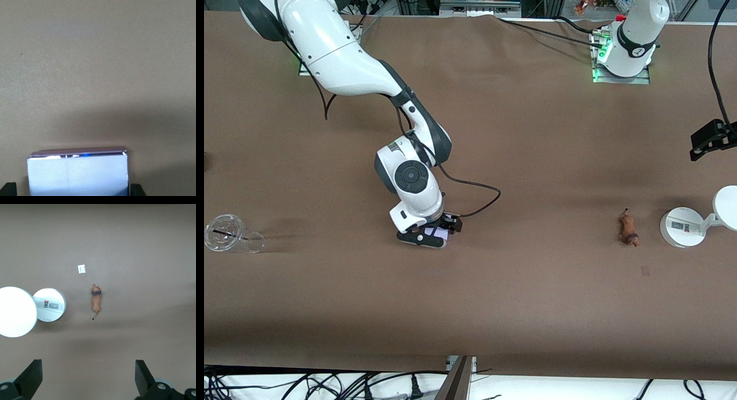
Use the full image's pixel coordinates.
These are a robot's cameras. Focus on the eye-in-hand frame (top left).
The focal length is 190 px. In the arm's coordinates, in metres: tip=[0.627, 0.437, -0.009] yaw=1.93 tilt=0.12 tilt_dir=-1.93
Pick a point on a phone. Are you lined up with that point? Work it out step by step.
Phone: at (77, 190)
Spot straight below the gripper: (75, 188)
Offset right in the picture ≈ 0.004 m
Offset up in the picture ≈ 0.006 m
Picture right, in the arm's axes = (cos(yaw), sin(yaw)) = (cos(1.93), sin(1.93)) = (-0.352, 0.936)
Picture up, in the arm's axes = (-sin(yaw), cos(yaw)) = (-0.936, -0.352)
Move = offset right × picture right + offset up × picture up = 0.004 × (-0.352, 0.936) + 0.006 × (-0.936, -0.352) = (-0.007, 0.002) m
Goal = tip + move = (0.627, 0.437) + (-0.007, 0.002) = (0.620, 0.439) m
Length of the move = √((-0.007)² + 0.002²) = 0.007 m
Lined up (within 0.02 m)? 0.007 < 0.02, so yes
